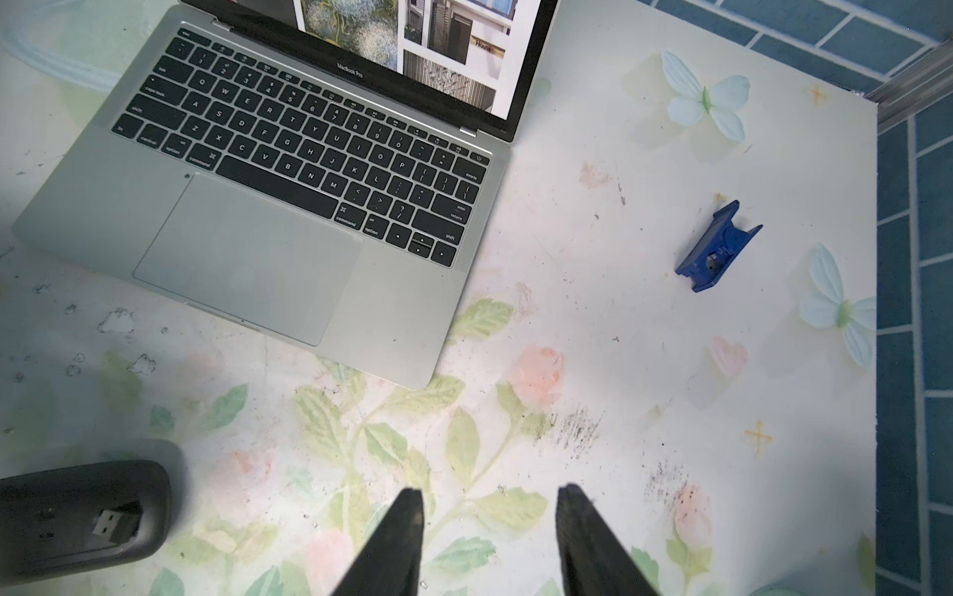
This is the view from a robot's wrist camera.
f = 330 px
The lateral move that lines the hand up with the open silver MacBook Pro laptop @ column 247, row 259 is 18.2 centimeters left.
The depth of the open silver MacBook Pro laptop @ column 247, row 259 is 25.8 centimeters.
